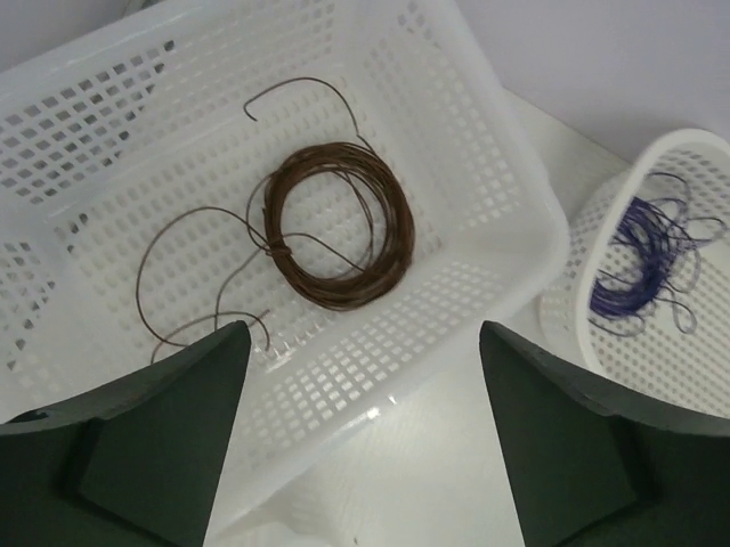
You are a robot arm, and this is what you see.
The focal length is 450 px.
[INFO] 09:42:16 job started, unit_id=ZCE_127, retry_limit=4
I'm checking: pixel (195, 299) further than 590 millimeters from the camera? Write 1 for yes and 0 for no.

0

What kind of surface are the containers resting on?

They are resting on a plain, smooth white surface.

Tell me the distance from the viewpoint to the white basket located at (479, 171). Use mm. Tell me briefly.

Around 335 millimeters.

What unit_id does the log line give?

ZCE_127

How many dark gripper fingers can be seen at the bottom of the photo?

There are two dark gripper fingers.

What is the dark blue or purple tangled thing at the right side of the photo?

a loose bundle of thin cord or wire

camera to pixel (257, 86) distance pls
Use mm. Tell me briefly.

About 349 millimeters from the camera.

